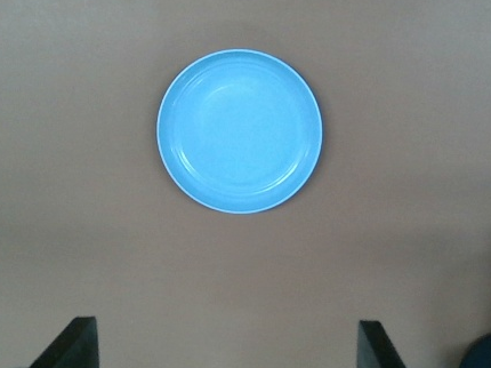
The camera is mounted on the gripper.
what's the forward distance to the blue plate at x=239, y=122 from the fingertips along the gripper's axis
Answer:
39.4cm
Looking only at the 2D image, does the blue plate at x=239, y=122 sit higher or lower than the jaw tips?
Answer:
higher
